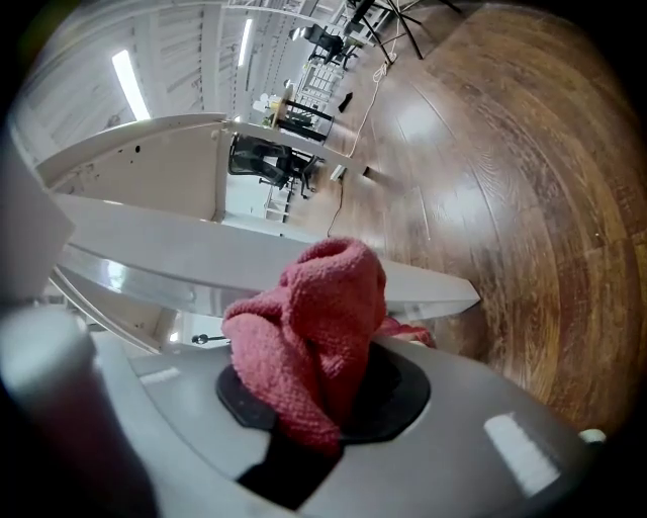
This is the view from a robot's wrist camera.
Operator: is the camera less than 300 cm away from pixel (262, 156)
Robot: Yes
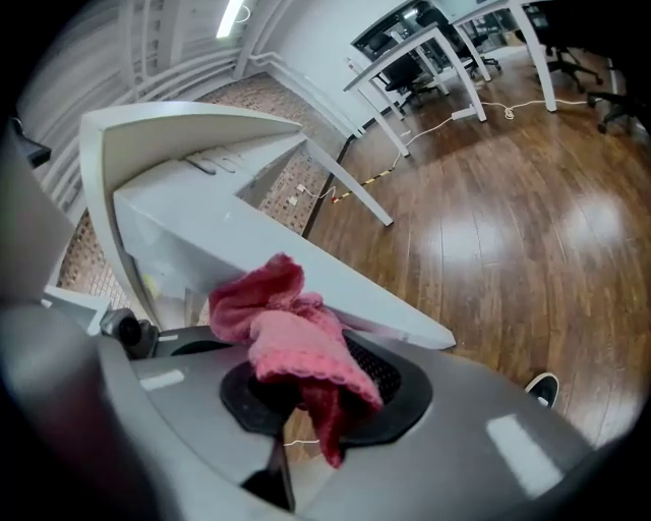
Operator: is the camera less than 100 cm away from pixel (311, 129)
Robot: No
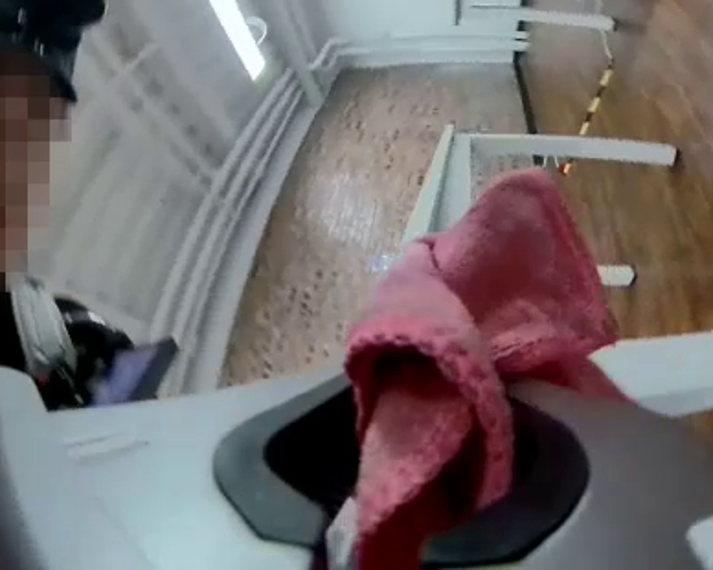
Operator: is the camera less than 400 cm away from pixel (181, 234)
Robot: Yes
